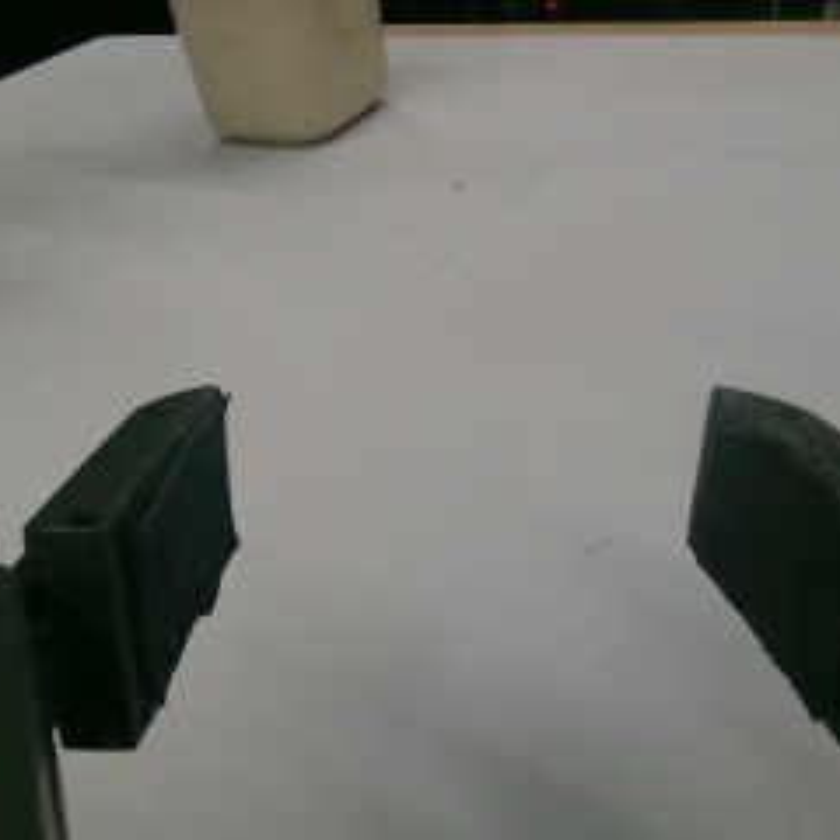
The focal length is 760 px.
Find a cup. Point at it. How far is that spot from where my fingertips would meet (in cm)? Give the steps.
Where the fingertips would meet: at (461, 464), depth: about 11.2 cm
Cup: at (285, 68), depth: about 34.7 cm
Forward = object depth - fingertip depth = 34.7 - 11.2 = 23.5 cm
Right of the fingertips: about -6.2 cm
Down from the fingertips: about -16.7 cm
Total distance = sqrt(forward^2 + right^2 + down^2) = sqrt(23.5^2 + (-6.2)^2 + (-16.7)^2) = 29.5 cm
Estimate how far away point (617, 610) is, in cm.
15.1
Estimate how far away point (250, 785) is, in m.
0.135
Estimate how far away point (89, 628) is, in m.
0.070
